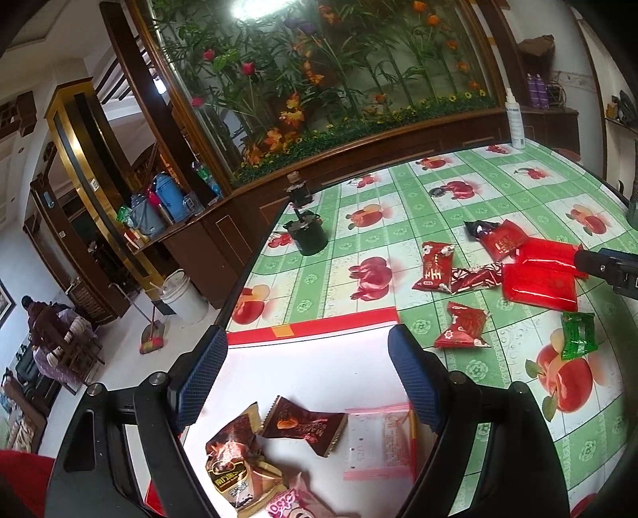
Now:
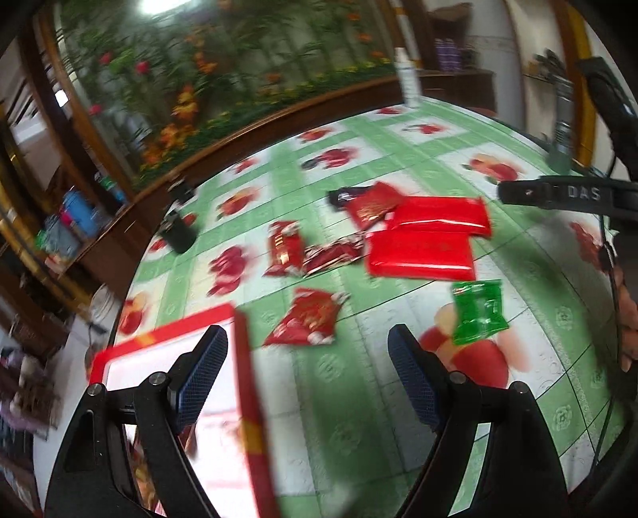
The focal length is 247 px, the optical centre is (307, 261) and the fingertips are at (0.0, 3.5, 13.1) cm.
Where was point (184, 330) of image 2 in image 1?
[332, 328]
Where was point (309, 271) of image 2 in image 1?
[457, 289]
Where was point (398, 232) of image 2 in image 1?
[527, 266]
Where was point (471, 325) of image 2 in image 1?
[574, 346]
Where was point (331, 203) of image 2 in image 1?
[469, 233]
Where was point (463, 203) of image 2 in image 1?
[570, 249]
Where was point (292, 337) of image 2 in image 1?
[461, 341]
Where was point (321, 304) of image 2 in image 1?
[478, 317]
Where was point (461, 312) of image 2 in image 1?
[567, 336]
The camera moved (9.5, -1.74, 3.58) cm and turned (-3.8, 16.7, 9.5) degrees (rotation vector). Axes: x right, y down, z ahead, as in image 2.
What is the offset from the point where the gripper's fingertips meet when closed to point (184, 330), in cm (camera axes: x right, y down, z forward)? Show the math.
Match in image 1: (332, 328)
Lens distortion: too large to triangulate
Depth by eye ~ 23.6 cm
Right of the camera ~ -13.4 cm
Down from the camera ~ 7.5 cm
Offset = (right, down, depth) - fingertips = (-13.4, 7.5, 23.6) - (0.0, 3.5, 13.1) = (-13.4, 4.0, 10.5) cm
Between the fingers? no
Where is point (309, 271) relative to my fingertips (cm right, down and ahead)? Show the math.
Match in image 1: (457, 289)
Lens distortion: too large to triangulate
Depth by eye ~ 24.6 cm
Right of the camera = (x - centre x) * depth / focal length = (309 - 307) * 24.6 / 247 = 0.2 cm
Down from the camera = (y - centre y) * depth / focal length = (271 - 261) * 24.6 / 247 = 1.0 cm
Offset = (right, down, depth) - fingertips = (0.2, 1.0, 24.6) - (0.0, 3.5, 13.1) = (0.2, -2.5, 11.5) cm
Between the fingers? no
